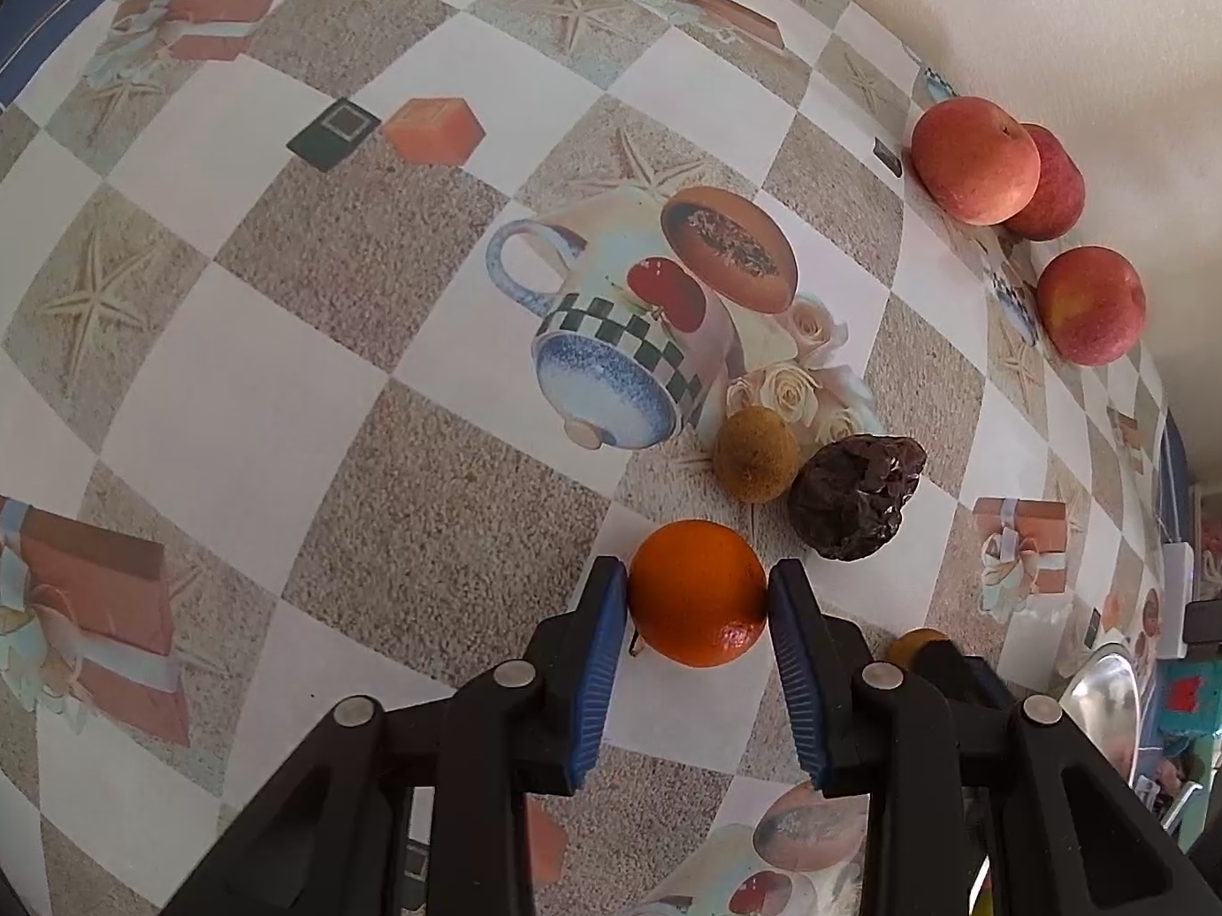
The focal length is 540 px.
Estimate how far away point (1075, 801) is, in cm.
4.7
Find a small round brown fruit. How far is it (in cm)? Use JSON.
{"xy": [758, 450], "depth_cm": 14.0}
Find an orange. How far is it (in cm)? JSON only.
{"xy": [693, 578], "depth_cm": 11.2}
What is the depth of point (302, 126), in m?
0.11
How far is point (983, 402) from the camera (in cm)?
21.8
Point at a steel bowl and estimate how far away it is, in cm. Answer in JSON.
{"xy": [1102, 694], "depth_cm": 23.5}
